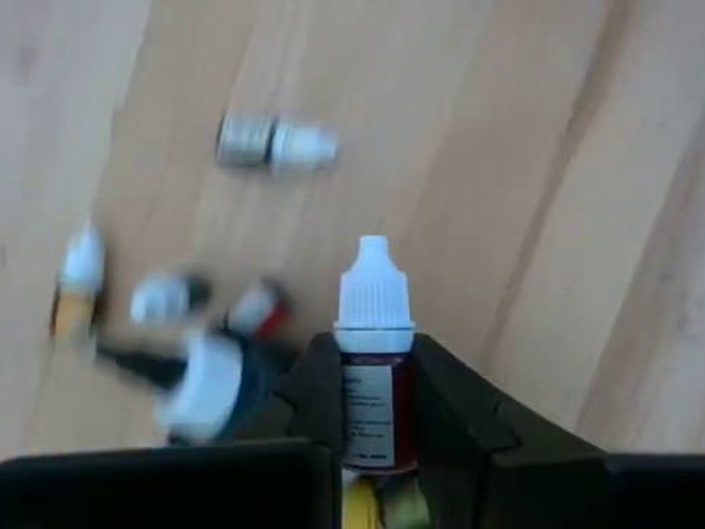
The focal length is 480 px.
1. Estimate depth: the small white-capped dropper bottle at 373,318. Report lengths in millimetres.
90 mm.
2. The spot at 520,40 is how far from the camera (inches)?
7.5 in.
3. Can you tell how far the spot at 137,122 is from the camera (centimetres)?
20.1 cm.
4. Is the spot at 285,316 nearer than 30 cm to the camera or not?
Yes.
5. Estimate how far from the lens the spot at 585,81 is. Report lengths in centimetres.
19.0 cm.
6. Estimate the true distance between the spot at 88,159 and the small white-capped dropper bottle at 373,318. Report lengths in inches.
6.8 in.
